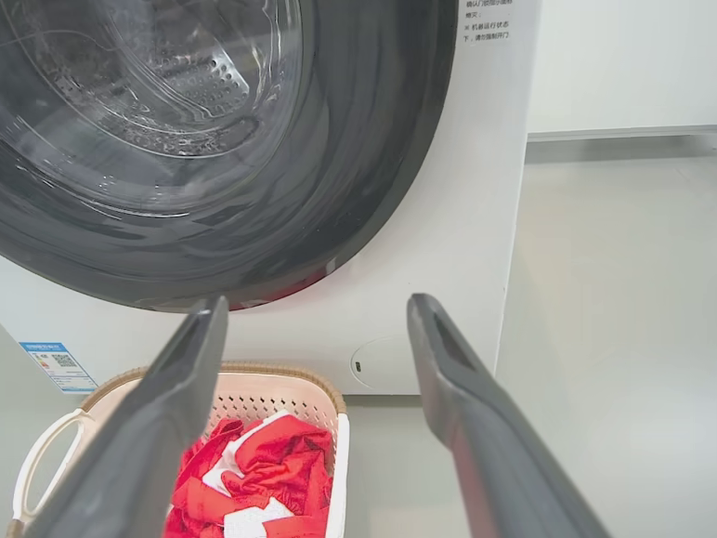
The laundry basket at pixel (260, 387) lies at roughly 18.7 inches from the camera.
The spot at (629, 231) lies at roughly 34.1 inches from the camera.
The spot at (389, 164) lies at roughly 14.2 inches from the camera.
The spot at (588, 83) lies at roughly 37.4 inches from the camera.
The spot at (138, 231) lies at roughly 16.4 inches from the camera.
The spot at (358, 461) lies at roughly 21.6 inches from the camera.
